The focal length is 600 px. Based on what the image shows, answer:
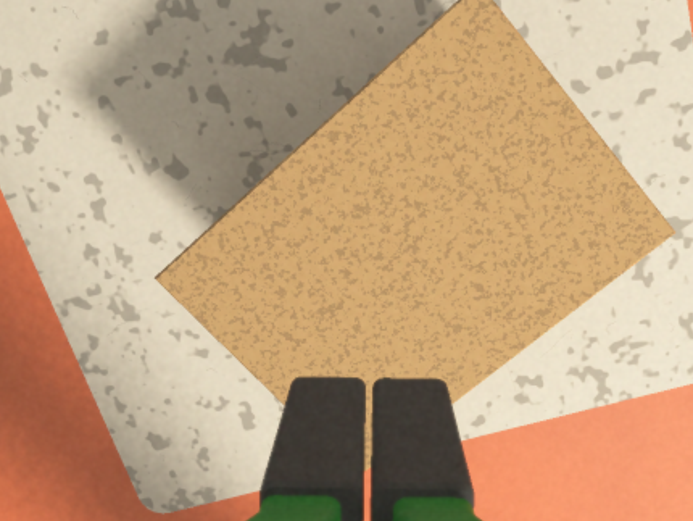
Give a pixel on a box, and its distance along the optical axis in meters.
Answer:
[423,223], 0.182 meters

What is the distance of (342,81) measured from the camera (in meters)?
0.248

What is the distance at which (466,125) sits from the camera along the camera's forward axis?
172 mm

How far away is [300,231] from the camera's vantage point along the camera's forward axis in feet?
0.607

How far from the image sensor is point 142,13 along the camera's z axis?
0.805 ft

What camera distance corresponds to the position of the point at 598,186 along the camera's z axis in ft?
0.575
